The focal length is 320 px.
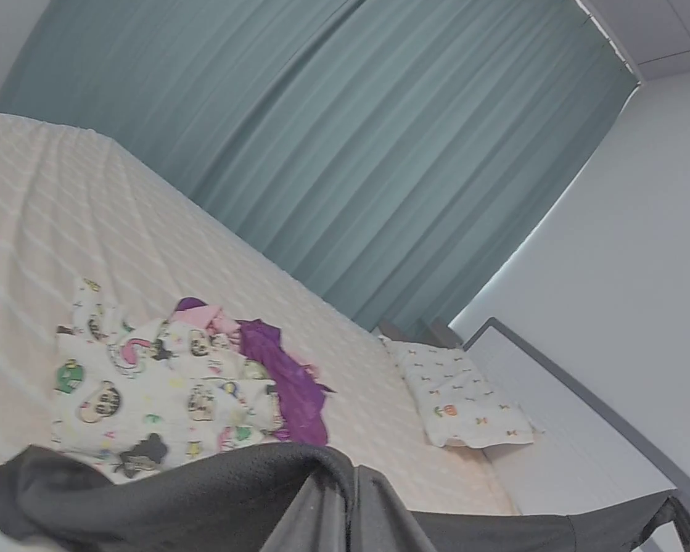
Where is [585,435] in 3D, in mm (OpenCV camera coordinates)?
(747, 475, 763)

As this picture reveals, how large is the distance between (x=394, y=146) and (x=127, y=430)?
1659 millimetres

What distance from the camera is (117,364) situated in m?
0.30

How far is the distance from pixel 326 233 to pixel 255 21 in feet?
3.92

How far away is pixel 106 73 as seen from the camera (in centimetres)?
137.3

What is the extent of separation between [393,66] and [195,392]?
175.1 cm

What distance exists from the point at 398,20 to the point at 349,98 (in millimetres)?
535

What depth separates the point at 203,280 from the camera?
2.496 ft

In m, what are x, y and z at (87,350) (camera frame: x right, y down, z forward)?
(-0.291, 0.077, 0.294)

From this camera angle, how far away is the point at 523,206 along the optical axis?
1.76m

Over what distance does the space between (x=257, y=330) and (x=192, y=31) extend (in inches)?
68.04

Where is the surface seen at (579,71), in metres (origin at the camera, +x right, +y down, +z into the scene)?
(1.460, -1.326, 1.563)

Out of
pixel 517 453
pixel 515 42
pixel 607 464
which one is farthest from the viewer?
pixel 515 42

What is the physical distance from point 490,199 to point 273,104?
128.2 cm

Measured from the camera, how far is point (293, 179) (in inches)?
63.46

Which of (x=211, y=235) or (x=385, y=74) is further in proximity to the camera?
(x=385, y=74)

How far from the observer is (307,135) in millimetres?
1565

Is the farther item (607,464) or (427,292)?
(427,292)

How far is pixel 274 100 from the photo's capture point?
4.951ft

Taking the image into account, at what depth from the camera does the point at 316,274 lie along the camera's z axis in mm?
1751

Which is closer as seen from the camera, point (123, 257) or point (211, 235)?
point (123, 257)

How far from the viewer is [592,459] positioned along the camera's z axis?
691mm

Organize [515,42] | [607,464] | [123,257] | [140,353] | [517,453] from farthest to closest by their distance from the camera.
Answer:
[515,42] > [517,453] > [607,464] > [123,257] > [140,353]
